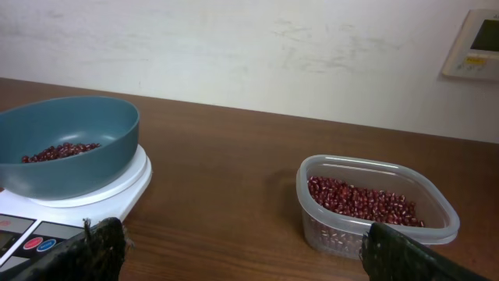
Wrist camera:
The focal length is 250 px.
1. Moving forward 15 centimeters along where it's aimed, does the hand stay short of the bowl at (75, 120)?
yes
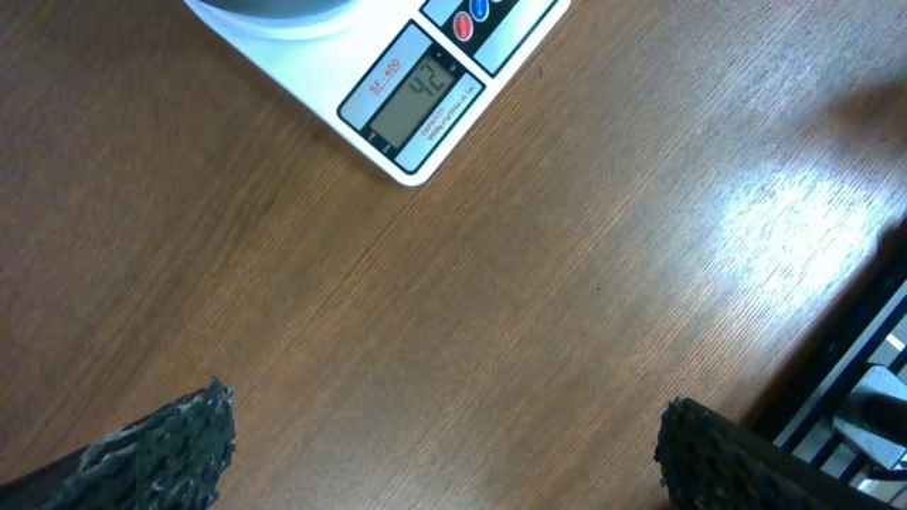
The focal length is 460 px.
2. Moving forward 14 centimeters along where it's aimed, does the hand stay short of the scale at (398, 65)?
yes
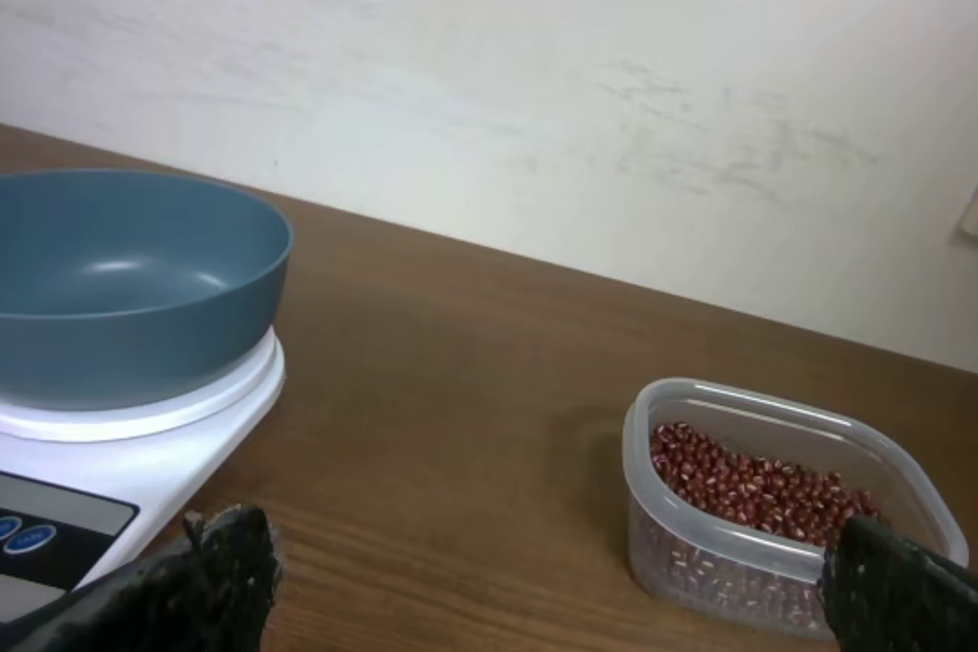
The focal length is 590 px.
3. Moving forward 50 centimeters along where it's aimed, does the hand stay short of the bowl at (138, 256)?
no
